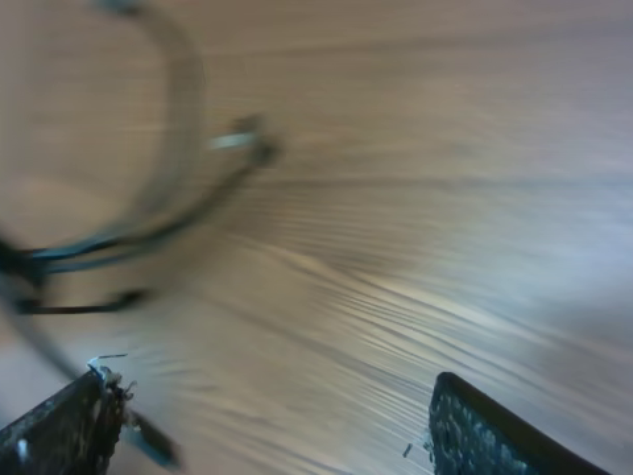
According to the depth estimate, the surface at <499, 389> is 31.4cm from the camera.
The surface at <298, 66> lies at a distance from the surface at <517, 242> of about 27.6cm.
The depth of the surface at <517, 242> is 32.0cm.
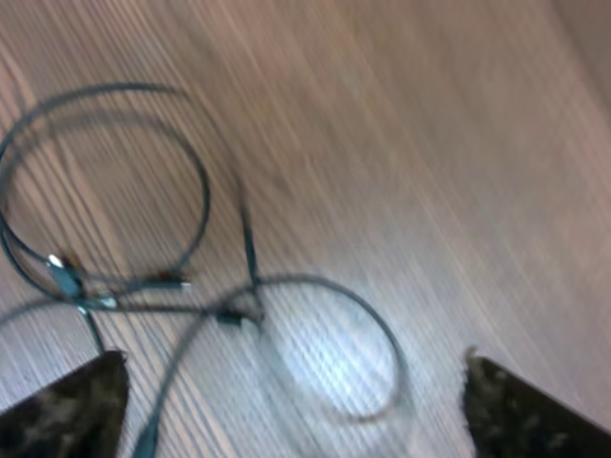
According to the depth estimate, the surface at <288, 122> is 30.9cm from the camera.
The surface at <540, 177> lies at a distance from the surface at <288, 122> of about 20.6cm.
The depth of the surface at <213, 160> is 30.1cm.
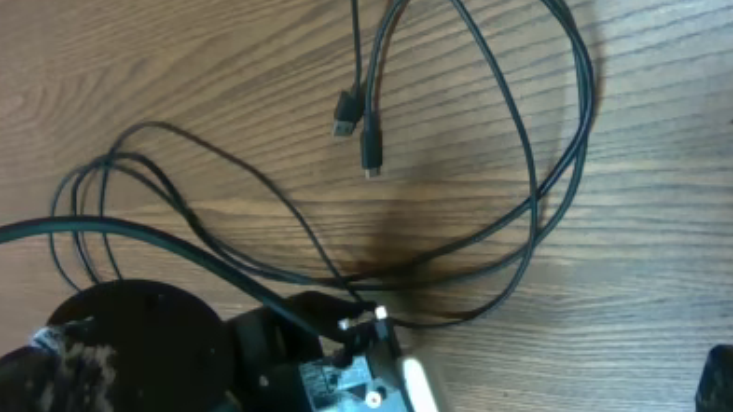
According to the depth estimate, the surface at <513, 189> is 33.8cm from the camera.
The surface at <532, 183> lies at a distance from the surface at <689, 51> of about 10.4cm.
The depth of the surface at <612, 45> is 29.0cm.
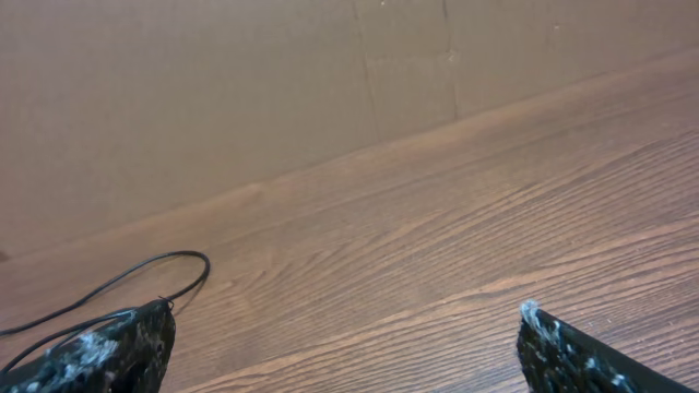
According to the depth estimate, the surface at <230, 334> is 33.3cm from the camera.
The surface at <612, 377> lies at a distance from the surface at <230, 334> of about 32.8cm.
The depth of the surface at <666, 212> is 32.8cm.
